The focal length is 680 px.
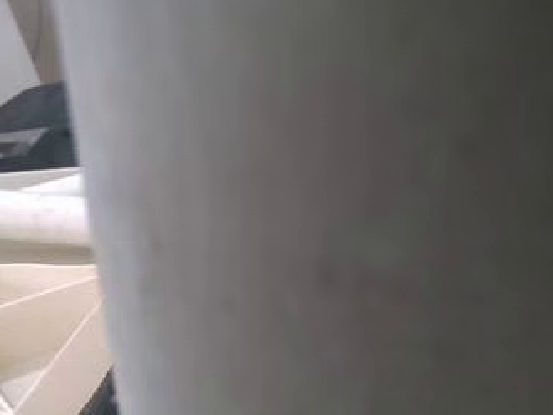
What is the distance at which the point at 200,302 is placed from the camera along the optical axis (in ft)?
0.169

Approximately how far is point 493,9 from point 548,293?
0.063 ft

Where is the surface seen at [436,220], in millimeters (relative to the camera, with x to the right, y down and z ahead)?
(11, 1, 45)

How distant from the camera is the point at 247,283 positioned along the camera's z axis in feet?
0.161

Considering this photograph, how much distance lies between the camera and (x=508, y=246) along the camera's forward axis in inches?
1.76

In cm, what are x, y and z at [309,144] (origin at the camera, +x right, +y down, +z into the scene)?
(0.2, -0.4, 4.5)

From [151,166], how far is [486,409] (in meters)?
0.030

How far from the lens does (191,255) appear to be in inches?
1.98

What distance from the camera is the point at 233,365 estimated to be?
5.2 centimetres

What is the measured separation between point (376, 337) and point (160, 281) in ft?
0.057

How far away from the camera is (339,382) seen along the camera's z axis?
0.050 m

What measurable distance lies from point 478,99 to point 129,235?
0.092 ft

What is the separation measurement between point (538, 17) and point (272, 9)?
16 millimetres

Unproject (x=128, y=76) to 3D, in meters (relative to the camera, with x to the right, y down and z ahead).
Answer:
(-0.010, -0.009, 0.048)

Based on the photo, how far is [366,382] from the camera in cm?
4.9

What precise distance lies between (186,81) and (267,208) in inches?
0.40

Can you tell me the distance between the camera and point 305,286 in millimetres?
48

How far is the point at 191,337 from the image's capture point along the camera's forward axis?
53mm
